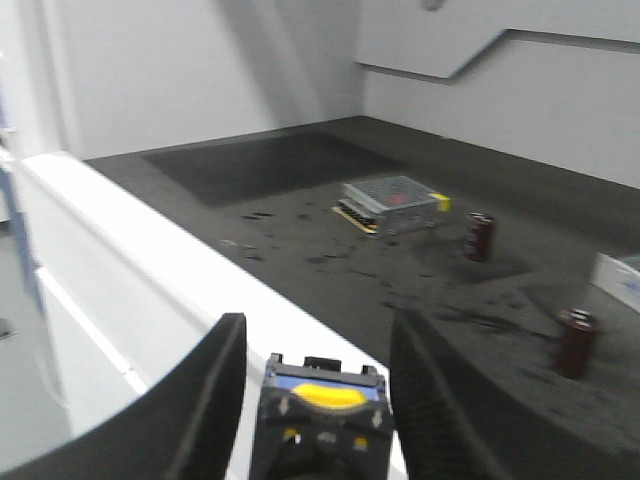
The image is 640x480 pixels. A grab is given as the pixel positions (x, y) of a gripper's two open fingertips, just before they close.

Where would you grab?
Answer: [[541, 336], [605, 361]]

